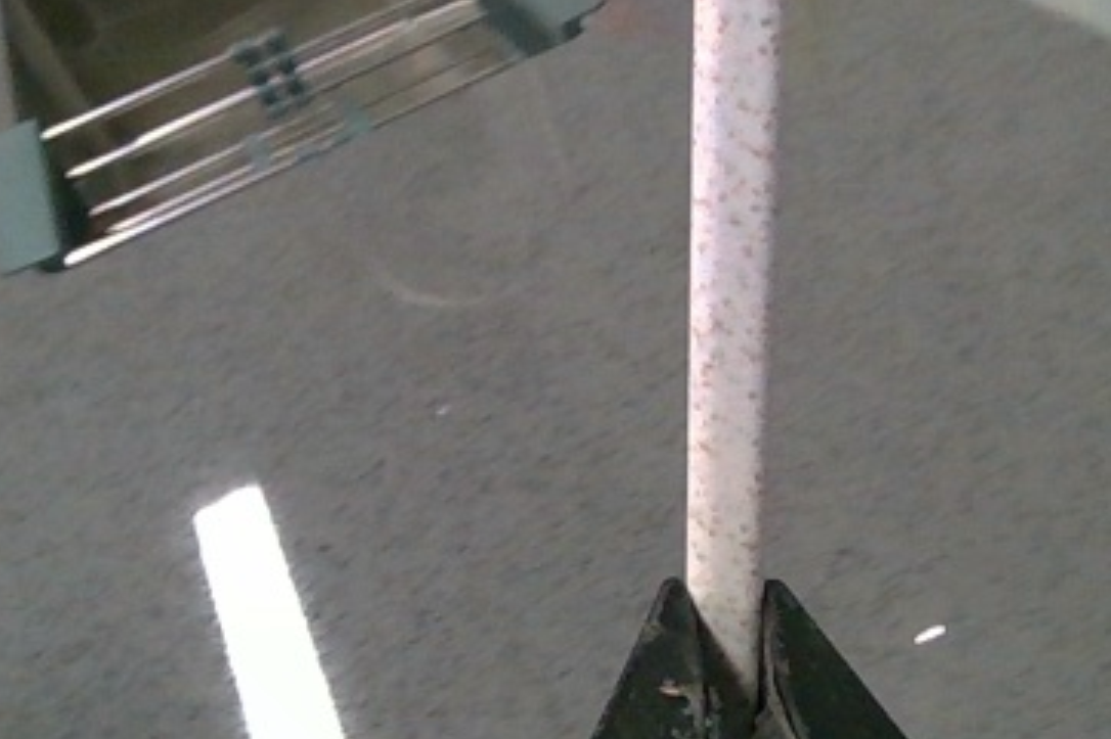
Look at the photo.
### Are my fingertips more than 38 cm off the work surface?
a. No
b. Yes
a

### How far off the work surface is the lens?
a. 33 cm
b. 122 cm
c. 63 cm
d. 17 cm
a

